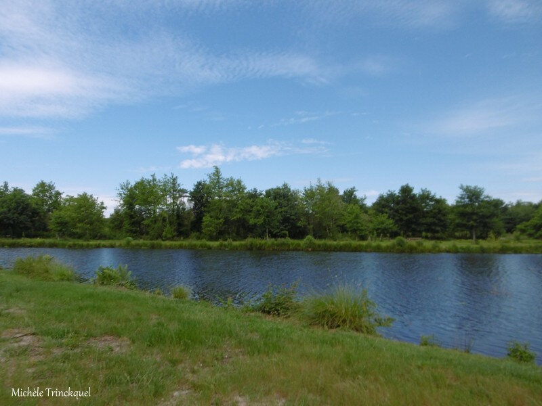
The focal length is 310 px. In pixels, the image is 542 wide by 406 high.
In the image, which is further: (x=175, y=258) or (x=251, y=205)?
(x=251, y=205)

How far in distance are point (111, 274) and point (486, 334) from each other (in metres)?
18.2

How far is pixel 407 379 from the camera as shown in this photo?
178 inches

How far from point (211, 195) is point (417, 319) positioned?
2233 inches

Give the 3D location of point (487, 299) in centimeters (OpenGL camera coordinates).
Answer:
(1202, -536, -1734)

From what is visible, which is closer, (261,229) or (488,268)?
(488,268)

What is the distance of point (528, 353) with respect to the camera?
28.6 ft

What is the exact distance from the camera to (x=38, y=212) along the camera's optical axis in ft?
227

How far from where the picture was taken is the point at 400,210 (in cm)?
6072

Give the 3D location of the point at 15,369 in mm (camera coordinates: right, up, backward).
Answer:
(-3782, -2460, -4617)

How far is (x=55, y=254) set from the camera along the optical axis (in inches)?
1646

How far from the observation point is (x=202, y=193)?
6825 cm

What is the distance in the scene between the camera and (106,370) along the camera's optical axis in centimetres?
460

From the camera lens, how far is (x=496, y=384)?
446 centimetres

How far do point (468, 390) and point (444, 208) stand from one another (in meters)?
64.7

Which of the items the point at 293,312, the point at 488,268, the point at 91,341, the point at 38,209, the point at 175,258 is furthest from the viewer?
the point at 38,209

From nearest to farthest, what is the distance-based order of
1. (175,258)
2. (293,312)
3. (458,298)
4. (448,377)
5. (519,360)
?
(448,377) < (519,360) < (293,312) < (458,298) < (175,258)

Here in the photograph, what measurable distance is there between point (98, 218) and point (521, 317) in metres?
69.6

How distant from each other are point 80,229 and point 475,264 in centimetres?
6541

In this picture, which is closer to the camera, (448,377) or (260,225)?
(448,377)

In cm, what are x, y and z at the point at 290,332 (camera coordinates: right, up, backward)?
(46, -311, -748)

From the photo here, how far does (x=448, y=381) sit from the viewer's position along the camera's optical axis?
4.53 m

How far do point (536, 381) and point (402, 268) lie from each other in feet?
82.2
